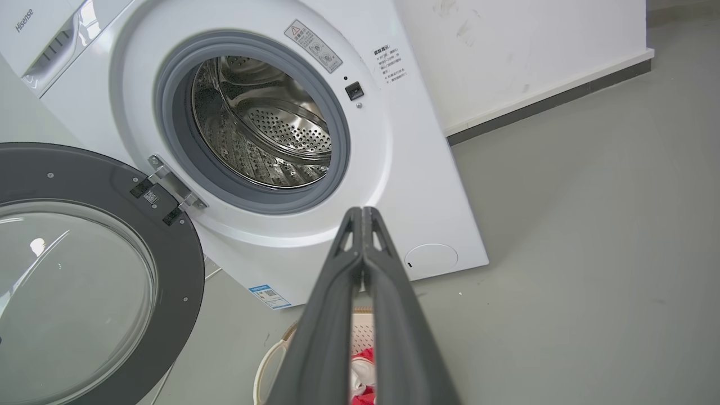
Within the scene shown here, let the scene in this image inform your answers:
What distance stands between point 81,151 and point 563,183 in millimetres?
1018

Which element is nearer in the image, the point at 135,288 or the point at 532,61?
the point at 135,288

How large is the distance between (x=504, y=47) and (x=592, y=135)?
0.37m

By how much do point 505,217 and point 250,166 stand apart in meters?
0.71

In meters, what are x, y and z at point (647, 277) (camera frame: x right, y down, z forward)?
(0.519, 0.139, 0.471)

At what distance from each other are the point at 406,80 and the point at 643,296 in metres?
0.55

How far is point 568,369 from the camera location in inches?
17.16

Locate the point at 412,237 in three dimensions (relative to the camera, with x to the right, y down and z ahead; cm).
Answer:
(11.1, 7.7, 57.0)

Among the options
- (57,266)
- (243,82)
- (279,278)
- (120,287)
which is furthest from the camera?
(243,82)

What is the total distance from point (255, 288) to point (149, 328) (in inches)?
11.29

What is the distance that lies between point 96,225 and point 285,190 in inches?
13.02

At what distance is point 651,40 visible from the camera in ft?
3.05

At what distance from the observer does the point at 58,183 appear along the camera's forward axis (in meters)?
0.41

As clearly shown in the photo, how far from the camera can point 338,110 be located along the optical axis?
1.433 feet

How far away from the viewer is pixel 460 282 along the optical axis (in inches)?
25.30

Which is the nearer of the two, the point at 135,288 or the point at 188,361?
the point at 135,288

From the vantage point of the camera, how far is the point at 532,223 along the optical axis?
0.67 metres

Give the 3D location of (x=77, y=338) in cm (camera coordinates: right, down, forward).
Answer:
(-43.9, 21.8, 41.2)

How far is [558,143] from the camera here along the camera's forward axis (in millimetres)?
812

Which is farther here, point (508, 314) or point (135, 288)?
point (508, 314)

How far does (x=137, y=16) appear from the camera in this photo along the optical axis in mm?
370

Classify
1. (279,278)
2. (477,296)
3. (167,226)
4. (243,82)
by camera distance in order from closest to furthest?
(167,226)
(477,296)
(279,278)
(243,82)

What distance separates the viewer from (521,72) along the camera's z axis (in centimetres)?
88.3
